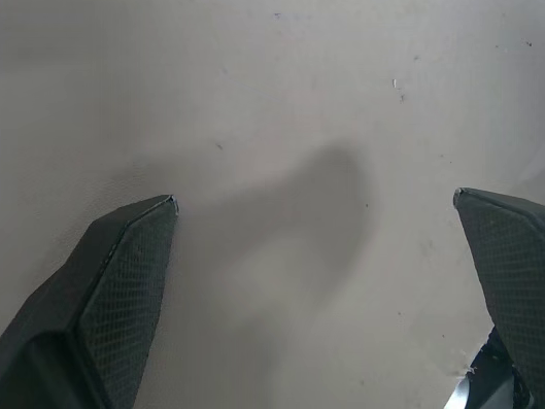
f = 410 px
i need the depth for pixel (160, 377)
Roughly 8.4cm
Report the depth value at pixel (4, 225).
Roughly 8.1cm
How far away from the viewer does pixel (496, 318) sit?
Roughly 8.1cm
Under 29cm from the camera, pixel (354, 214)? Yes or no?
Yes
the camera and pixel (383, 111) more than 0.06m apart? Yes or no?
Yes
